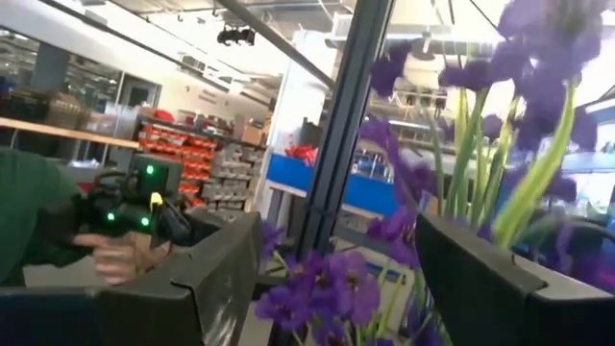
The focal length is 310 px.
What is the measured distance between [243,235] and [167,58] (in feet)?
17.652

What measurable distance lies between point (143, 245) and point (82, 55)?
492.6 centimetres

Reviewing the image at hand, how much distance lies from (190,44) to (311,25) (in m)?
2.186

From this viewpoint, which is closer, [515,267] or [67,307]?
[67,307]

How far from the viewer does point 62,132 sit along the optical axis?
7.801 feet

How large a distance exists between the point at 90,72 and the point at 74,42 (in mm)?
401

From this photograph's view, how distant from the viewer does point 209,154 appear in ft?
11.604

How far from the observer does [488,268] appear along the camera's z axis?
68 millimetres

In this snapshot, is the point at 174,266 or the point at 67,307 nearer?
the point at 67,307

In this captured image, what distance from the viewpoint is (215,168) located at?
3.644 meters

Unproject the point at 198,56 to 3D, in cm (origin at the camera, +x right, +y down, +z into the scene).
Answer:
(-177.4, -185.7, 483.0)

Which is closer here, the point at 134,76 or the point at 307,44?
the point at 307,44

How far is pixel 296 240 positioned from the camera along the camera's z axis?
1.206 ft

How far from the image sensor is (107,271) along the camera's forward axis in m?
0.476

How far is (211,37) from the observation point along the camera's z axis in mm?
4750

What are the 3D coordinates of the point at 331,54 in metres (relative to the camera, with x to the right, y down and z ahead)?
(0.246, -1.520, 3.905)

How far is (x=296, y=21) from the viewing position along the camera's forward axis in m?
3.739
